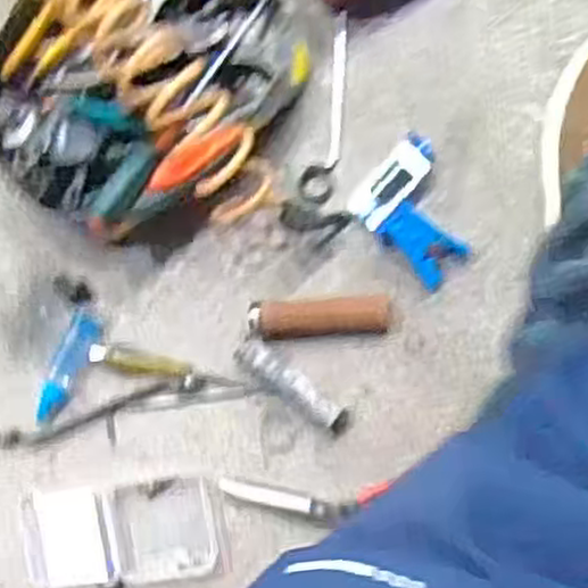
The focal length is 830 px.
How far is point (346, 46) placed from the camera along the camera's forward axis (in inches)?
33.19

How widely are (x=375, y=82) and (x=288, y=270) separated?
195 mm

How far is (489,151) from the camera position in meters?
0.826

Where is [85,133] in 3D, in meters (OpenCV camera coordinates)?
(-0.195, -0.145, 0.834)

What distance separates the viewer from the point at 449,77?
2.740 ft

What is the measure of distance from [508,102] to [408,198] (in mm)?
129

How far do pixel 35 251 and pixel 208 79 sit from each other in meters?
0.244

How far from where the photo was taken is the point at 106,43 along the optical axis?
815 millimetres

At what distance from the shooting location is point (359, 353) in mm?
846

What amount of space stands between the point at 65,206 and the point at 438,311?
1.238ft

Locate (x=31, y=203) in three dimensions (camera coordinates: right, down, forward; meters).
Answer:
(-0.253, -0.083, 0.846)

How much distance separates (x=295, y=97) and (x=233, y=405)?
1.005 feet

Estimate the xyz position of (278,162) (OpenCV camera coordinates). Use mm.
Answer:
(-14, -123, 845)

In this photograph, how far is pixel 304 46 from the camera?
0.839 meters

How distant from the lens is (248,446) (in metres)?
0.854

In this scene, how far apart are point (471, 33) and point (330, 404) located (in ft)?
1.231

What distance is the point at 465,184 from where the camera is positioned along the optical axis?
0.830 metres

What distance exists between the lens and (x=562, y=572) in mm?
228
